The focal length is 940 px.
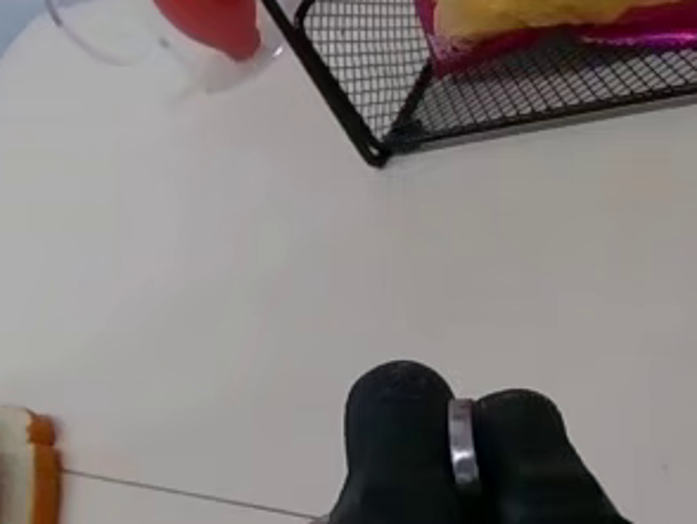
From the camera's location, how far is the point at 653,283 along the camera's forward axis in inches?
10.04

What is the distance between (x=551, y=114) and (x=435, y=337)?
0.304 ft

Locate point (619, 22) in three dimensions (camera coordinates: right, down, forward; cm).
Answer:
(8.9, -7.8, 31.4)

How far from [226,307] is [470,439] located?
274 mm

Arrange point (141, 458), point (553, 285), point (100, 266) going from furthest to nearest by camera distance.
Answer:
point (100, 266)
point (141, 458)
point (553, 285)

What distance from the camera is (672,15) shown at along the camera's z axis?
12.08 inches

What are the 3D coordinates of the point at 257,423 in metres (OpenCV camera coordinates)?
(-0.030, 0.052, 0.298)

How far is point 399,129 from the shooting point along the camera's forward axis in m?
0.368

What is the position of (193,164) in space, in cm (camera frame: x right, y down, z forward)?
(-7.5, -4.5, 45.5)

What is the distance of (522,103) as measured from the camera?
339 millimetres

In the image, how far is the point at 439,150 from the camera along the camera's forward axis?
1.161 ft

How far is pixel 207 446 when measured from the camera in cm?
30.2

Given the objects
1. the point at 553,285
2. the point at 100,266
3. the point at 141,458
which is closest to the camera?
the point at 553,285

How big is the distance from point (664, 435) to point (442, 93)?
0.632ft

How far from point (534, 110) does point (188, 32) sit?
222 mm

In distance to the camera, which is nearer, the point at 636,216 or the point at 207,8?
the point at 636,216

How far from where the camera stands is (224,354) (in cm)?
33.5

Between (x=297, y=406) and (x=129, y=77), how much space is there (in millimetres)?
355

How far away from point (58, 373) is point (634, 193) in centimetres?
24.1

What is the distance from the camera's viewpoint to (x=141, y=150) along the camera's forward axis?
0.503m

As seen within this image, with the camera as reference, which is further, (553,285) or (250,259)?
(250,259)

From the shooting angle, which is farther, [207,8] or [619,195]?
[207,8]

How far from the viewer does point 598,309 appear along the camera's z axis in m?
0.258
